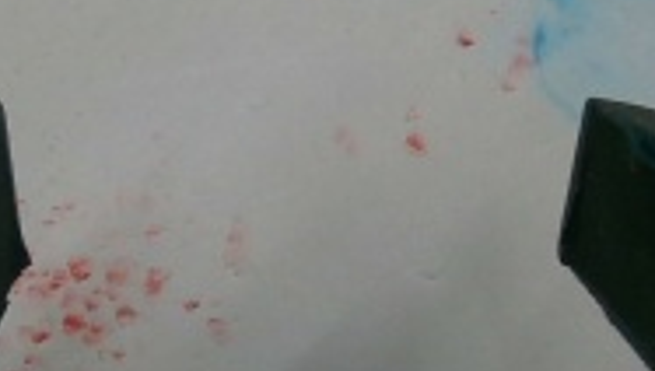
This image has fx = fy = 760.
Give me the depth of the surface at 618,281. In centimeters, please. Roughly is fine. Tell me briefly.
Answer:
The camera sees the surface at 618,281 at a depth of 10 centimeters.
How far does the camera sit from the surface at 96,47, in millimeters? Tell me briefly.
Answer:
In camera coordinates, the surface at 96,47 has a depth of 182 millimeters.
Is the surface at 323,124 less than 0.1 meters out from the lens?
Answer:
No
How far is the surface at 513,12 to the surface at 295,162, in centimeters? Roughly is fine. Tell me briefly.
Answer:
A string stretched from the surface at 513,12 to the surface at 295,162 would measure 6 centimeters.
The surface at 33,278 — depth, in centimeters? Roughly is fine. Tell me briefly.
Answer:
The surface at 33,278 is at a depth of 15 centimeters.
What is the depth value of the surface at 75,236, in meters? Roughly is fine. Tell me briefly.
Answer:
Looking through the camera, the surface at 75,236 is about 0.15 meters away.
